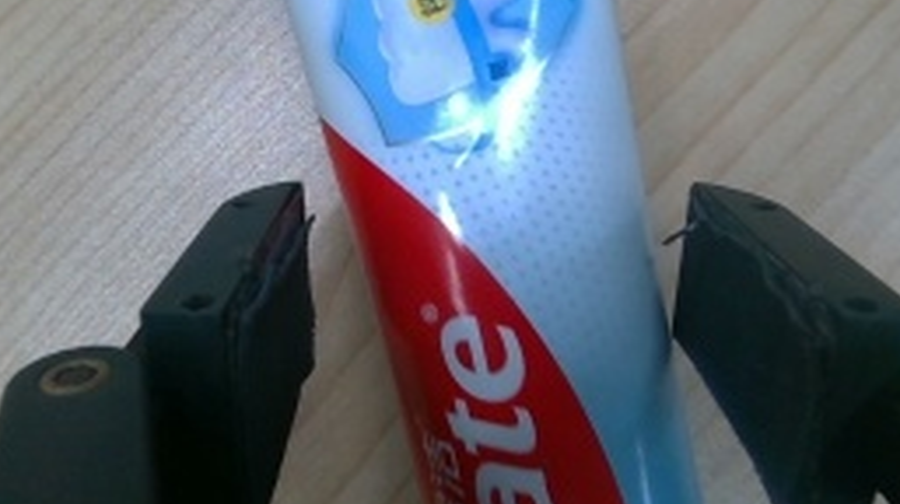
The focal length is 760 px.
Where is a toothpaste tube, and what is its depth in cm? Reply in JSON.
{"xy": [478, 267], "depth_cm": 9.3}
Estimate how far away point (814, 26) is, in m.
0.122
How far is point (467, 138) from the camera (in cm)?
9.4
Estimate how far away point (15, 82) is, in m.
0.122
